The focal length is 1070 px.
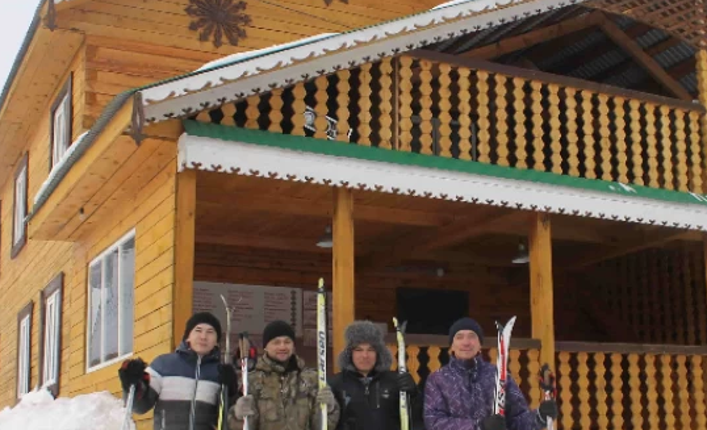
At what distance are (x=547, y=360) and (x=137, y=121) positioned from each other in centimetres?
420

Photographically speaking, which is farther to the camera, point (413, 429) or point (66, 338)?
point (66, 338)

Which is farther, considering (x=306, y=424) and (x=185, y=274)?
(x=185, y=274)

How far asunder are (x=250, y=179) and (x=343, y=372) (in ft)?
8.30

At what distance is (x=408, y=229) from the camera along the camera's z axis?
10920 millimetres

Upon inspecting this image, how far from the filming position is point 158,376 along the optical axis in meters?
6.48

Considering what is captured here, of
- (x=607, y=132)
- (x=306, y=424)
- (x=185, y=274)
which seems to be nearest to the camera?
(x=306, y=424)

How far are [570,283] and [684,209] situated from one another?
4.29m

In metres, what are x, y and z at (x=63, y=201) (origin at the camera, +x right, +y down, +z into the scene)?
(-2.60, -0.12, 9.86)

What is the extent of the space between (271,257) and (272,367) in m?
6.20

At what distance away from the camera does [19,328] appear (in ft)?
55.4

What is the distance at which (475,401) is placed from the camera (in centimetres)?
642

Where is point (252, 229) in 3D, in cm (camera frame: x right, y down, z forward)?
(-103, 15, 1118)

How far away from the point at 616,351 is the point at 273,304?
13.9 ft

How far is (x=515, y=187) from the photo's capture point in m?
9.19

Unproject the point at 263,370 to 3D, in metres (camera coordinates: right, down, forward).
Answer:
(-0.52, 0.91, 6.40)

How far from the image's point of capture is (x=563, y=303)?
14262 mm

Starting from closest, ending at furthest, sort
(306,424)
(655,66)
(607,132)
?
(306,424)
(607,132)
(655,66)

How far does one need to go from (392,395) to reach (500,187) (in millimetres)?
3125

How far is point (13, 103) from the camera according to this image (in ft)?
48.0

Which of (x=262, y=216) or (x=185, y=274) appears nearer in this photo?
(x=185, y=274)

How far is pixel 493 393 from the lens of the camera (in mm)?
6516

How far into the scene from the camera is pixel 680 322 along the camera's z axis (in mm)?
12840
